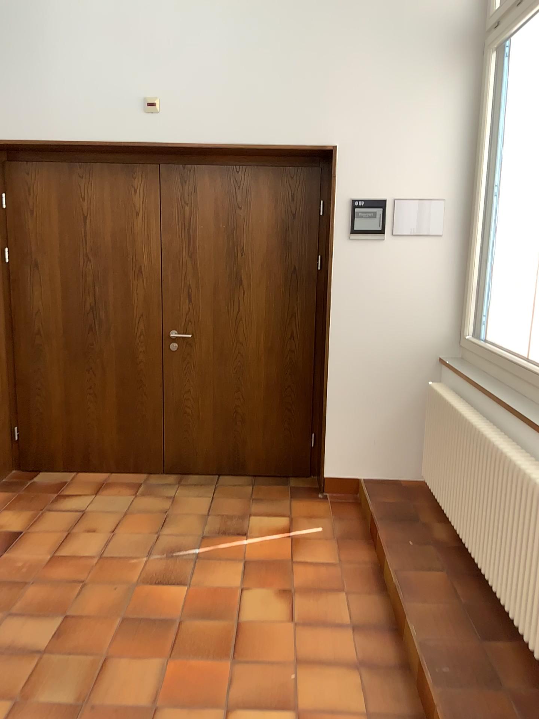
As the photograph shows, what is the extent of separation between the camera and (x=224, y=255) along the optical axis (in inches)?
156

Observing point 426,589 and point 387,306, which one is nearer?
point 426,589

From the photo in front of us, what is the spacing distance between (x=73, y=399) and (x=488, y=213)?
2.99m

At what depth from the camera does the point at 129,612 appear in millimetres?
2617

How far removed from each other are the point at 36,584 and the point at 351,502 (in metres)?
1.88

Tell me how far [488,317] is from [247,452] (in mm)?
1847

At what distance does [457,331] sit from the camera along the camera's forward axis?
12.3 feet

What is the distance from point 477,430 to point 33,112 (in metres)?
3.11

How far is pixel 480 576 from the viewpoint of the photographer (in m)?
2.71

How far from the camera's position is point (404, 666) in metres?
2.32

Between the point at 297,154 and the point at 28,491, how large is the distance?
2.75 m

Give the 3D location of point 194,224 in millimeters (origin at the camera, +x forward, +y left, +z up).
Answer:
(3938, 492, 835)

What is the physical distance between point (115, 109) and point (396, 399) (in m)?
2.48

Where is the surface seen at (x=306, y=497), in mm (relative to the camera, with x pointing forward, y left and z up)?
(3857, -243, -938)

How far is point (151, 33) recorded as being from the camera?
3494 mm

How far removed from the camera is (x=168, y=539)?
10.7ft

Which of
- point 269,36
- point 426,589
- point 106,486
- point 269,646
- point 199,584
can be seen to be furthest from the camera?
point 106,486

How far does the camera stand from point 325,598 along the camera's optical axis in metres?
2.75

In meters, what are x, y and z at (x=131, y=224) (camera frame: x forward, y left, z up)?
(3.95, 0.90, 0.84)

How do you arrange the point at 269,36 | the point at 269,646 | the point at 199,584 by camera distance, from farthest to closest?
the point at 269,36
the point at 199,584
the point at 269,646

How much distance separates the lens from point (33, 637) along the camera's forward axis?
2430 millimetres

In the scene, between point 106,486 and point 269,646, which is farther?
point 106,486

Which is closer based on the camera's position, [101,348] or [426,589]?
[426,589]
